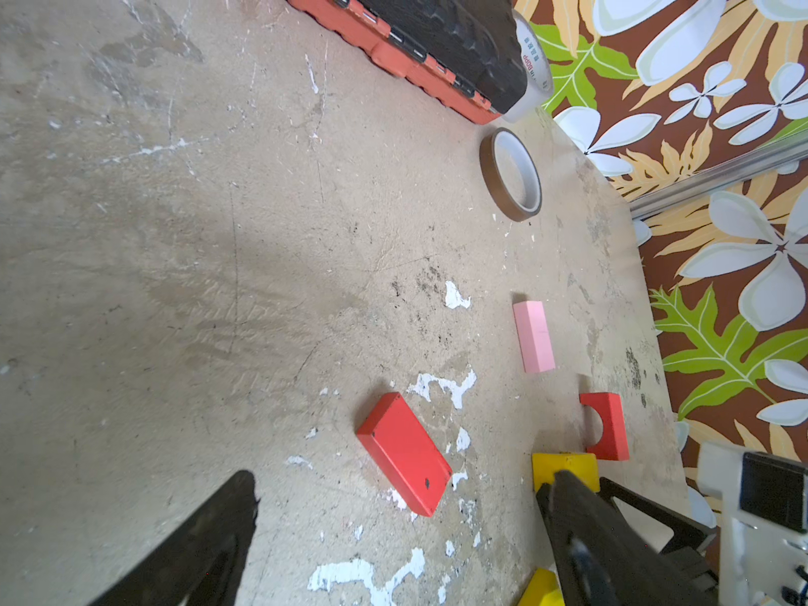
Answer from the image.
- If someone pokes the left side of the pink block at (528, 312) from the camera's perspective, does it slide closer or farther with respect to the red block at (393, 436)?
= farther
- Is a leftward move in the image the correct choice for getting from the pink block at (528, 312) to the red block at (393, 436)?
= yes
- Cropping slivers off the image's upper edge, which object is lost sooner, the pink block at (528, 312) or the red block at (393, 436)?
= the pink block
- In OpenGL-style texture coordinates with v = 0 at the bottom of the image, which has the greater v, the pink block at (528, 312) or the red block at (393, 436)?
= the pink block
